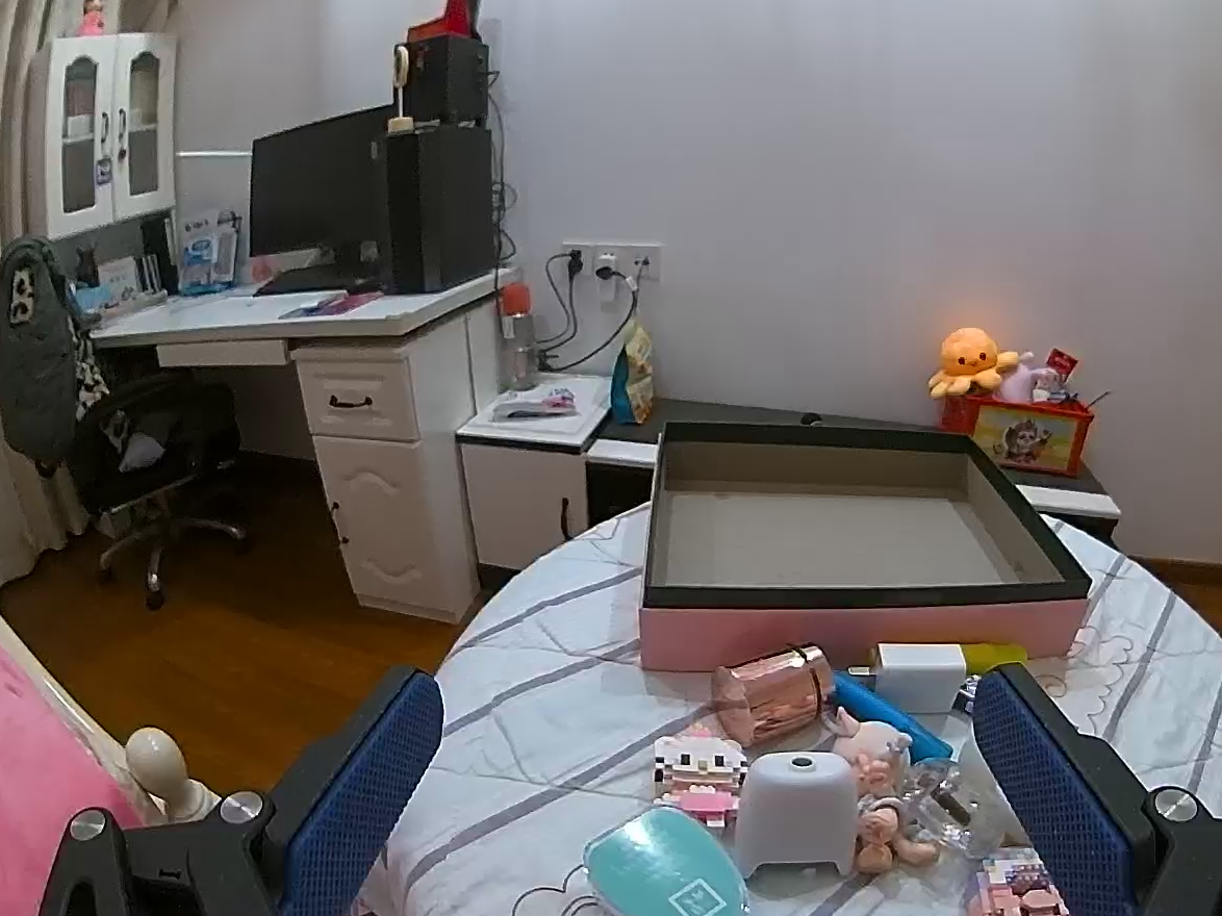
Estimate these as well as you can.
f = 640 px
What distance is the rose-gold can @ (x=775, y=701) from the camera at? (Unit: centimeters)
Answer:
The depth is 30.4 cm.
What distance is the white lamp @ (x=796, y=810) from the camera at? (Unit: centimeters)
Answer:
The depth is 23.6 cm.
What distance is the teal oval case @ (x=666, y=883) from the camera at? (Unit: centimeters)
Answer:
The depth is 20.7 cm.
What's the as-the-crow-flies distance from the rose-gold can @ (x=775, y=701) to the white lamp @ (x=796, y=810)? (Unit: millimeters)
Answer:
The distance is about 72 mm.
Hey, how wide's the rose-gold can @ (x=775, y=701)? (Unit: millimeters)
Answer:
Best guess: 61 mm.
